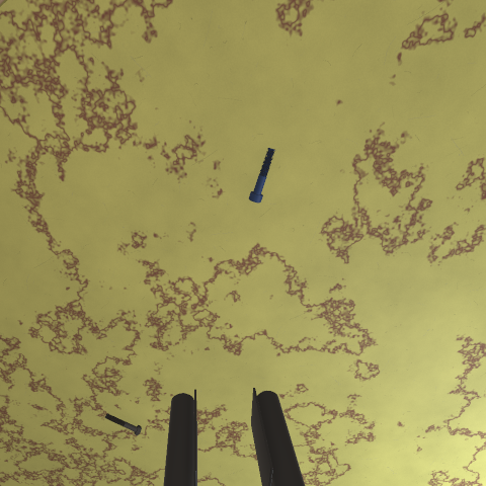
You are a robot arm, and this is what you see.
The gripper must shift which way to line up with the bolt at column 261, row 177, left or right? Right for the bolt at column 261, row 177.
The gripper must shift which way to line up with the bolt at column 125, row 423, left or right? Left for the bolt at column 125, row 423.
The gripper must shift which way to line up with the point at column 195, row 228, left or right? Left for the point at column 195, row 228.
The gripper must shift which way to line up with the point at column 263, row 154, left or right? Right for the point at column 263, row 154.
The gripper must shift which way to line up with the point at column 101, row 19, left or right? Left for the point at column 101, row 19.
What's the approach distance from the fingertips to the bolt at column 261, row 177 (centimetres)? 11.5 centimetres more.
